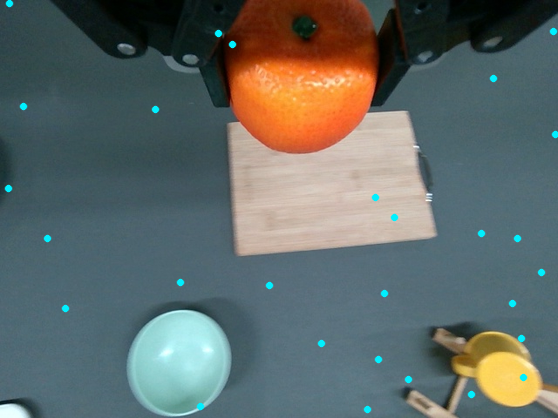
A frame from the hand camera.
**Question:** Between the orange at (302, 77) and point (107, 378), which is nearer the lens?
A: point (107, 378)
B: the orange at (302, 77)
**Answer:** B: the orange at (302, 77)

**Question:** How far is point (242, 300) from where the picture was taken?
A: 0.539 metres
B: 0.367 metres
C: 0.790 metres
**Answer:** A: 0.539 metres

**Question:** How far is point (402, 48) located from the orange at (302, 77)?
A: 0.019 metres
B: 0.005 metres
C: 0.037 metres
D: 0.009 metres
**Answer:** C: 0.037 metres

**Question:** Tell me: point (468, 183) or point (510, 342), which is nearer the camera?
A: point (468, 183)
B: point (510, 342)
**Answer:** B: point (510, 342)

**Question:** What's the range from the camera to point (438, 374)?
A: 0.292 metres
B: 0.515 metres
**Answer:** B: 0.515 metres

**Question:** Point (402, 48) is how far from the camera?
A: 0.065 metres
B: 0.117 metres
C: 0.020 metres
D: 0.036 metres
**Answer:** B: 0.117 metres

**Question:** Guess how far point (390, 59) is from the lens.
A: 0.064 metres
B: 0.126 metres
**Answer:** B: 0.126 metres

